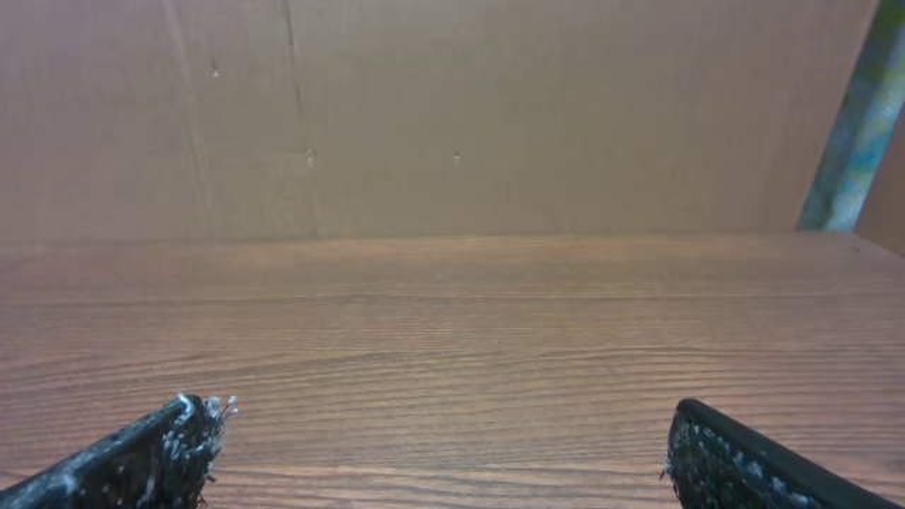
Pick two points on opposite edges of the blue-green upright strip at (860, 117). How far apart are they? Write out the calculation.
Physical span ≈ 6.9 cm
Edge pixels: (840, 110), (893, 130)
Span in pixels = √((893 − 840)² + (130 − 110)²) = 57 px
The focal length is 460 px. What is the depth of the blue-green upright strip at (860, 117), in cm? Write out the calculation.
Distance from the camera = focal length × physical span / span in pixels = 460 × 6.9 / 57 = 55.7 cm
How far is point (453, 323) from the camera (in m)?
0.45
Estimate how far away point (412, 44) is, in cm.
53.8
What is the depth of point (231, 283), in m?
0.53
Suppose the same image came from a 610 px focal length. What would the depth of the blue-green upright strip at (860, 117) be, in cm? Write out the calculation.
Distance from the camera = focal length × physical span / span in pixels = 610 × 6.9 / 57 = 73.8 cm
